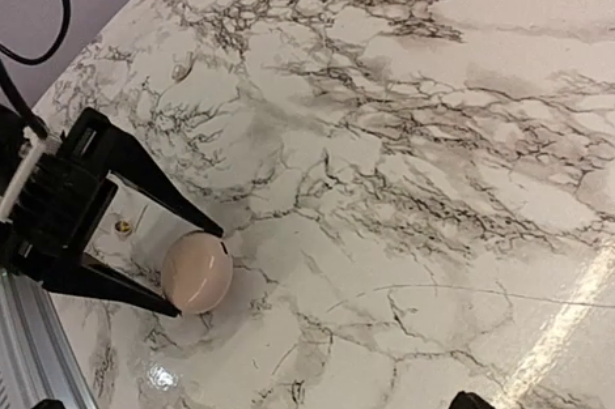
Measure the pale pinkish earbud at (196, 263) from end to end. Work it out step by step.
Real span ≈ 4.7 cm
Edges: (196, 231), (196, 312)
Span in the image = 312 - 231 = 81 px
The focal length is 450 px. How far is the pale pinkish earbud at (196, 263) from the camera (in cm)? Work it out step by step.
Distance = focal length × real span / span in the image = 450 × 4.7 / 81 = 26.1 cm
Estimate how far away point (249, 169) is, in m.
0.338
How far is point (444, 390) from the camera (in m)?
0.198
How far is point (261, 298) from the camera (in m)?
0.279
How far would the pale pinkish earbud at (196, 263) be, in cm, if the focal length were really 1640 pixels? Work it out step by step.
Distance = focal length × real span / span in the image = 1640 × 4.7 / 81 = 95.2 cm
